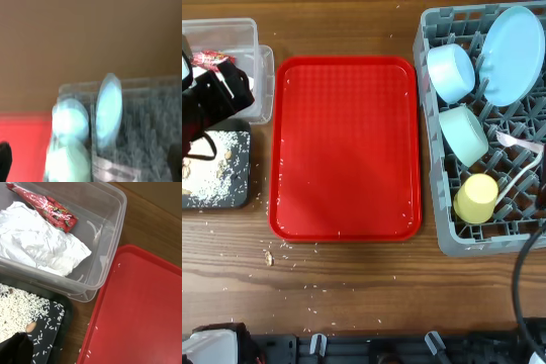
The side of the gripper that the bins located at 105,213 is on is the left.
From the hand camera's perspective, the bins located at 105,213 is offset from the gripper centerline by 0.03 metres up.
